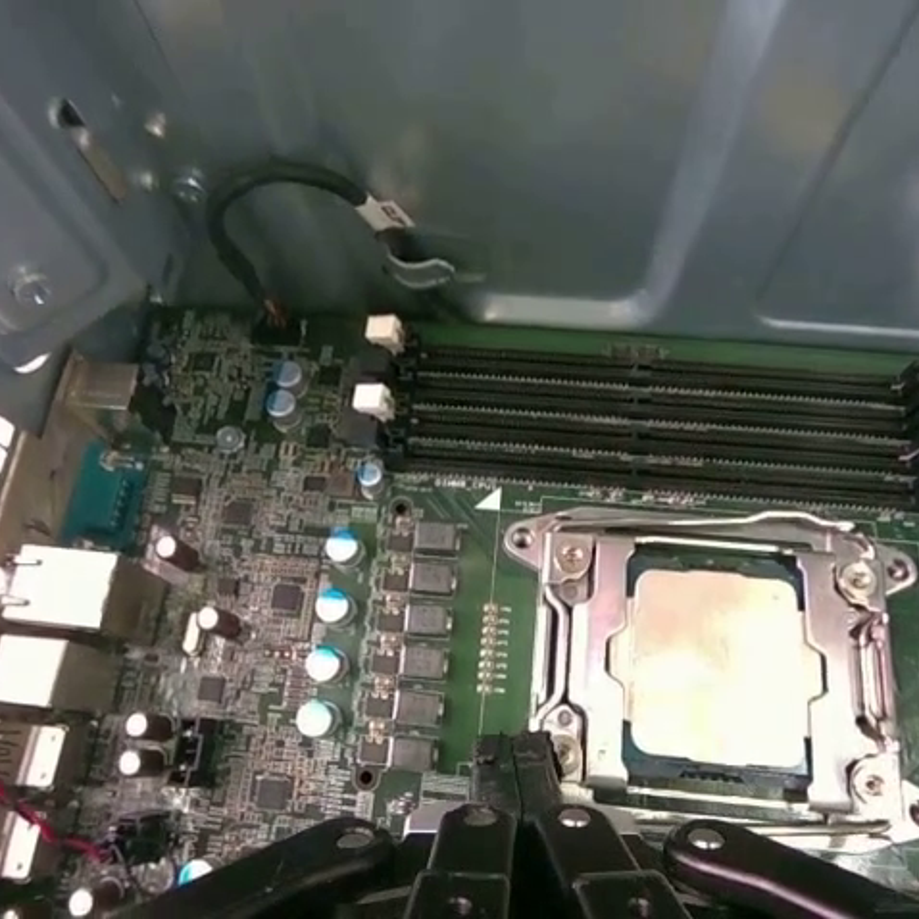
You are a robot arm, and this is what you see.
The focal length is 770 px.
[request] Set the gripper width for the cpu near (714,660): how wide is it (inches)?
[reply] about 1.9 in
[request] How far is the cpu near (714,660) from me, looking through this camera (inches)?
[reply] about 6.9 in
